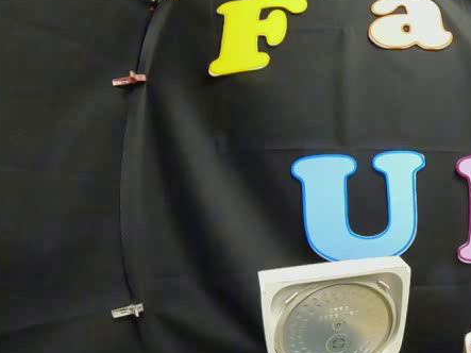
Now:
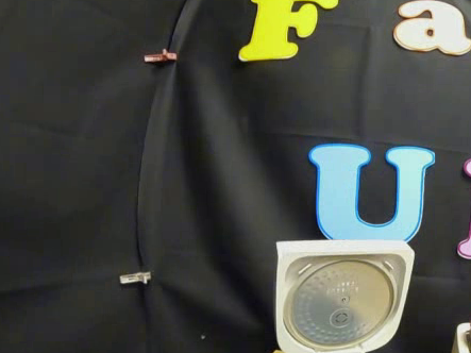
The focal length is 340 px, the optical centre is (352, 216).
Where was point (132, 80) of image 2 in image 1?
[102, 106]
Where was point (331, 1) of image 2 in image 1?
[299, 5]
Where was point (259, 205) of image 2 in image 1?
[246, 226]
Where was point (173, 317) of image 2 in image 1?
[171, 347]
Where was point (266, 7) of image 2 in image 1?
[233, 18]
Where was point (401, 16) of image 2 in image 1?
[374, 14]
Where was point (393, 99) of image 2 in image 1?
[375, 102]
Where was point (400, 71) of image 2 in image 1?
[379, 72]
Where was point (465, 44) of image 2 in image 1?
[444, 37]
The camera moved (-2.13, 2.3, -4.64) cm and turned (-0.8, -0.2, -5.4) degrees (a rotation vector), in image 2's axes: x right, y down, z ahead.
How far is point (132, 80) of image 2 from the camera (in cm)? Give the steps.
In image 1: (102, 106)
Lens distortion: too large to triangulate
Depth ≈ 76.6 cm
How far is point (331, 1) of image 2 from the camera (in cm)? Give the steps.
In image 1: (299, 5)
Lens distortion: too large to triangulate
Depth ≈ 86.1 cm
